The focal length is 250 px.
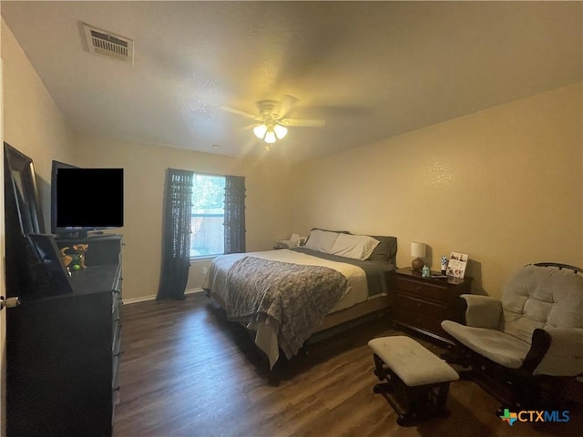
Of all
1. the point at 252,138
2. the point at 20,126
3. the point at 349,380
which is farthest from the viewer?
the point at 252,138

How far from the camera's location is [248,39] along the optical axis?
1548 millimetres

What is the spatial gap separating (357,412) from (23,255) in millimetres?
2213

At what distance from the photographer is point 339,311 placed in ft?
8.68

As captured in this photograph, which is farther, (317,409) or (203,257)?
(203,257)

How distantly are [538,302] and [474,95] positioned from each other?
1.88m

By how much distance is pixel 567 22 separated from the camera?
1395mm

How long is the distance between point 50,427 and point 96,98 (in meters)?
2.55

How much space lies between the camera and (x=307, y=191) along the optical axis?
16.7 ft

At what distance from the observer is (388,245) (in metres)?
3.48

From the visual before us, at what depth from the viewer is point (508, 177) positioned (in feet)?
8.09

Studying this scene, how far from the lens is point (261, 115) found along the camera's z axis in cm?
258

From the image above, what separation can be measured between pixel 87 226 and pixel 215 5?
1.81 meters

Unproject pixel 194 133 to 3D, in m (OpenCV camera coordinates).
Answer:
(-1.32, -1.16, 3.35)

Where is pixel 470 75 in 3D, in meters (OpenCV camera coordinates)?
(1.41, -1.13, 1.94)

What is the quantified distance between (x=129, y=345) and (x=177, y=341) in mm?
453

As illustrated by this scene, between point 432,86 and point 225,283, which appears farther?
point 225,283

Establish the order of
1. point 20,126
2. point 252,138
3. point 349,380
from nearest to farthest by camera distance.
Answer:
point 20,126
point 349,380
point 252,138

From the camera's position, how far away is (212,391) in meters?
1.91

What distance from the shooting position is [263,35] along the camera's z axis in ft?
4.98

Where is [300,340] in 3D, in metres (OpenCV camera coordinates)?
(0.08, 1.09, 2.20)

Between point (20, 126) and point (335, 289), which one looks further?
point (335, 289)

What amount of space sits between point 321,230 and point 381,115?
7.30 feet
